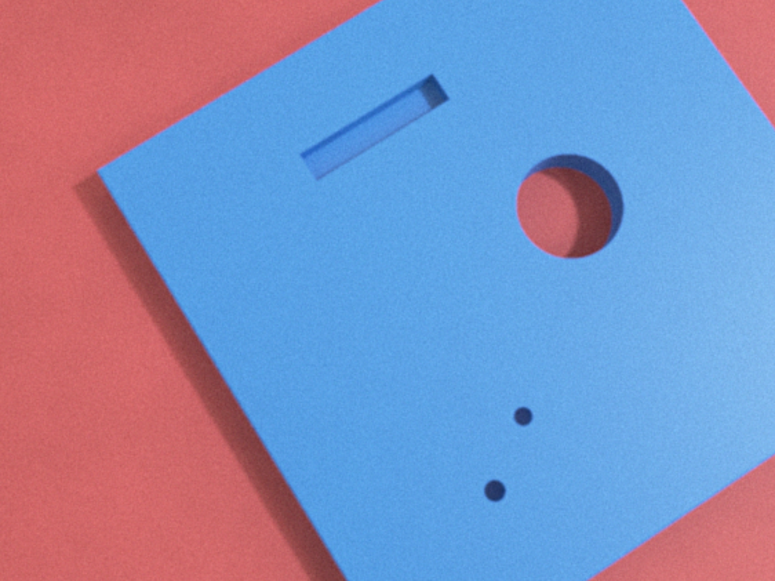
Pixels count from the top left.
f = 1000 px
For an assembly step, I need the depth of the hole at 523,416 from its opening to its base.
around 0.5cm
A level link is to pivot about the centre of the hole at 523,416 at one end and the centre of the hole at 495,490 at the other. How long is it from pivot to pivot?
around 1.7cm
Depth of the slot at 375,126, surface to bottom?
around 0.5cm
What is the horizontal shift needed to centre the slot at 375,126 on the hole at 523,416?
around 7.4cm
